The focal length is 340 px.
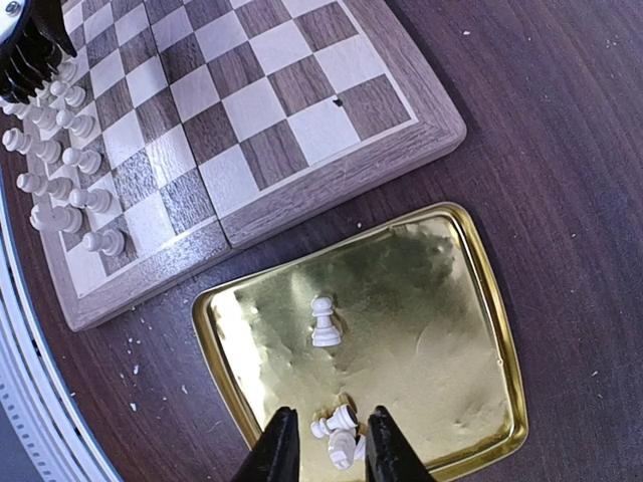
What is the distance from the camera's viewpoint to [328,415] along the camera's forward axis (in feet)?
0.645

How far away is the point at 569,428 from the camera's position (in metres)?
0.185

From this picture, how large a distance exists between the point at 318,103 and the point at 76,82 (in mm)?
192

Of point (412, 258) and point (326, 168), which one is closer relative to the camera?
point (326, 168)

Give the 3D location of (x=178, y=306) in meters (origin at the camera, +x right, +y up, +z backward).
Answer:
(-0.097, -0.045, -0.206)

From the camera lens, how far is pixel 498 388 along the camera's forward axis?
0.618ft

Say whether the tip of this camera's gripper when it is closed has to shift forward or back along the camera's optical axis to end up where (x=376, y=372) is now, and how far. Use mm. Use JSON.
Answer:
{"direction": "forward", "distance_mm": 103}

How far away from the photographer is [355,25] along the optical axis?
174 mm

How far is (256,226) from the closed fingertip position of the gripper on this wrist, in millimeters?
111

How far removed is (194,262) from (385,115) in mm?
131

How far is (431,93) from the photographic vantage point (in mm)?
169

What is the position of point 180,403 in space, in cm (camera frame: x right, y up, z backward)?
(-10.2, -11.5, -20.5)

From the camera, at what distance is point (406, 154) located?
17.0 cm

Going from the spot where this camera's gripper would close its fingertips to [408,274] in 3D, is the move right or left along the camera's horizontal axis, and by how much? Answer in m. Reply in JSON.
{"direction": "right", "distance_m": 0.046}

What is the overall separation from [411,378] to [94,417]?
25.2 cm

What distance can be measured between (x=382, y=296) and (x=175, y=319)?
134 millimetres

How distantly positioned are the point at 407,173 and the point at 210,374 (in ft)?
0.559

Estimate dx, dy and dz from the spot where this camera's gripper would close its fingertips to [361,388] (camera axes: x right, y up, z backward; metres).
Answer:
(0.020, -0.037, -0.103)

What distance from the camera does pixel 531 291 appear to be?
0.191m

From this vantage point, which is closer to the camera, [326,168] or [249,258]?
[326,168]

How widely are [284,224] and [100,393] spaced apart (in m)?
0.205

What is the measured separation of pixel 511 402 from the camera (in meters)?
0.186

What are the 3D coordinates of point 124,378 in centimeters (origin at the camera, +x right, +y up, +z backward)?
(-15.1, -10.4, -20.8)

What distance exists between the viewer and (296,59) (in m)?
0.177
